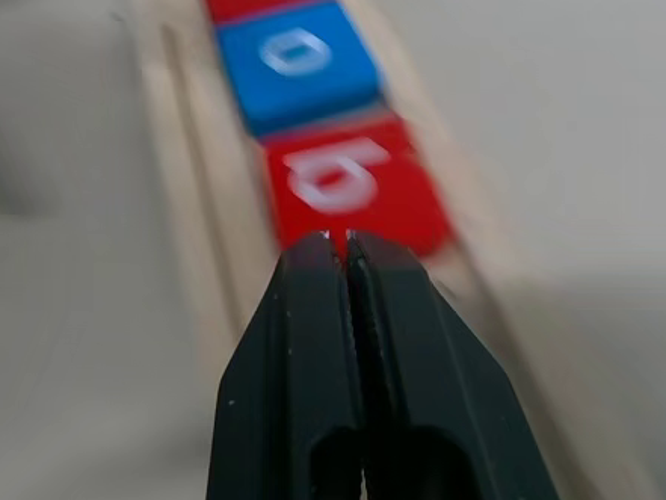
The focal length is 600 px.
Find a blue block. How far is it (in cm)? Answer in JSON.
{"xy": [302, 68], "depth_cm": 13.3}
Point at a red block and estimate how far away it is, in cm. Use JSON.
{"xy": [352, 179], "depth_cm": 11.4}
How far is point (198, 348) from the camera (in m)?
0.11
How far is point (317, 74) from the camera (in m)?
0.13
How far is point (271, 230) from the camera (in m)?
0.12
